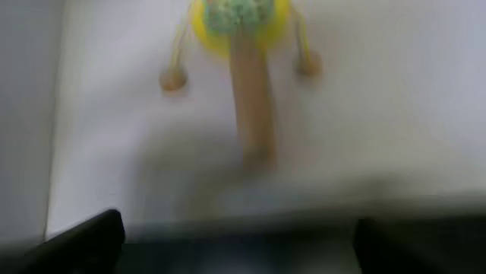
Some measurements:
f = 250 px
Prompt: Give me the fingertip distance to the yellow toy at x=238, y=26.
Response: Distance from the claw tips to the yellow toy at x=238, y=26 is estimated at 9.1 centimetres.

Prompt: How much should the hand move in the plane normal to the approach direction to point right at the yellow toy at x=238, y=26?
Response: In the end effector's frame, pointing the fingers straight at the yellow toy at x=238, y=26 calls for a shift of 0.3 centimetres to the left and 6.5 centimetres up.

